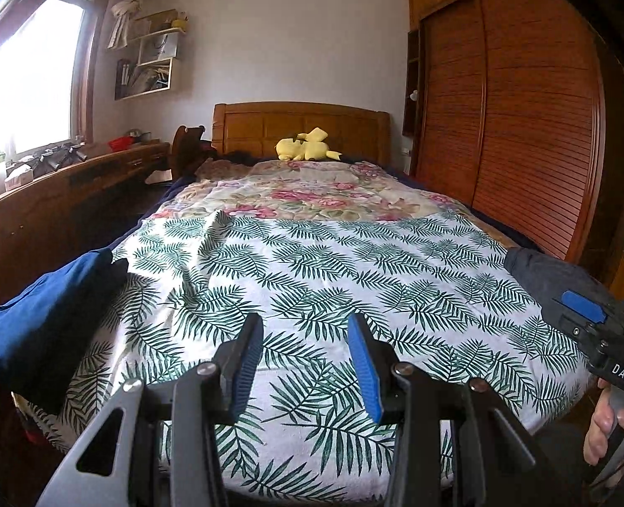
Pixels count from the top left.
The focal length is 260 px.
Q: the depth at the point at <199, 152>? Measure in cm.
A: The depth of the point at <199, 152> is 153.5 cm.
Q: Need depth of the point at <375, 280> from the camera. Measure in cm.
A: The camera sees the point at <375, 280> at a depth of 55.0 cm.
Q: Depth reading at the point at <319, 186>? Measure in cm.
A: Measured from the camera, the point at <319, 186> is 139.1 cm away.
Q: Report the depth value at the point at <483, 174>. Measure in cm.
A: The distance from the camera to the point at <483, 174> is 104.7 cm.
